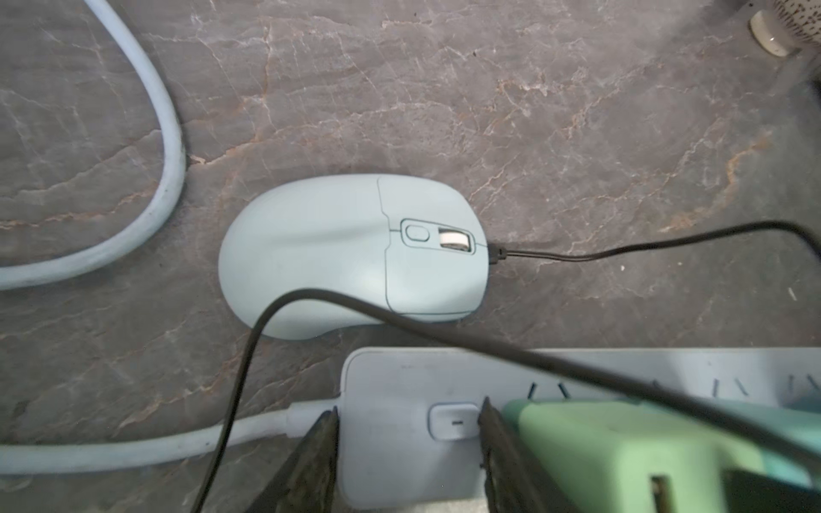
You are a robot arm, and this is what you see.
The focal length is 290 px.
If I wanted my jaws lined up with the blue-grey power strip at (391, 443), how far would I slide sideways? Give it in inches. Return JSON. Use signs: + is right.
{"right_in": -0.2}

If I wanted my jaws lined up with the wireless mouse at (350, 253), how far would I slide sideways? Give it in inches. Return JSON. Positive means right.
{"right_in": -0.8}

Tell me the up/down offset of the wireless mouse at (350, 253) relative to the end effector's line of sight in the wrist image. Give it in inches. Return JSON. Count down as positive.
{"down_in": -1.8}

Question for the scene: gripper goes 1.9 in ahead in its facing direction — is the wireless mouse at (350, 253) still beyond it? Return JSON.
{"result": false}

